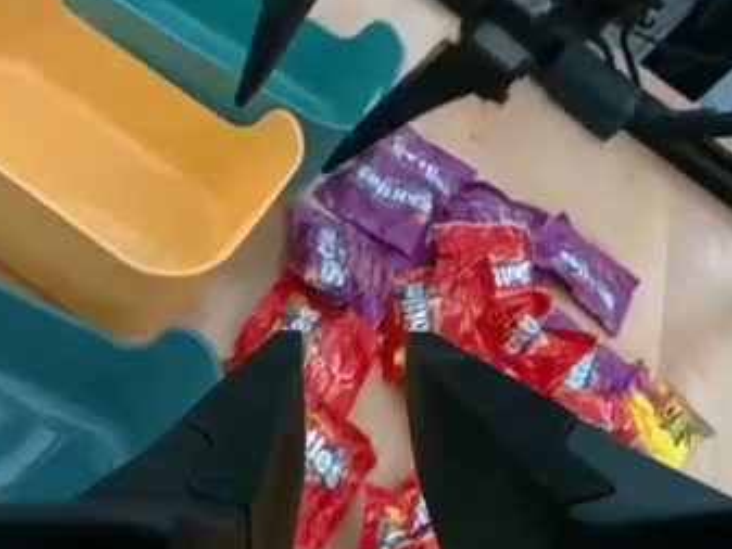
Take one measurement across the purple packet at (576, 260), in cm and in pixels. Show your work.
Physical size: about 8.7 cm
Edges: (542, 227), (627, 309)
Size in pixels = sqrt((627 - 542)^2 + (309 - 227)^2) = 118 px
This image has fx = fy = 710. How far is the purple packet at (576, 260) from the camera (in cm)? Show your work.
Distance from the camera = focal length * physical size / size in pixels = 710 * 8.7 / 118 = 52.3 cm
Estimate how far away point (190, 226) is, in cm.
39.3
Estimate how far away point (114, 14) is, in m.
0.373
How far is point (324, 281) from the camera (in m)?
0.398
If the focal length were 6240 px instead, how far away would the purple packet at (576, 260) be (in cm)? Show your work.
Distance from the camera = focal length * physical size / size in pixels = 6240 * 8.7 / 118 = 460.1 cm
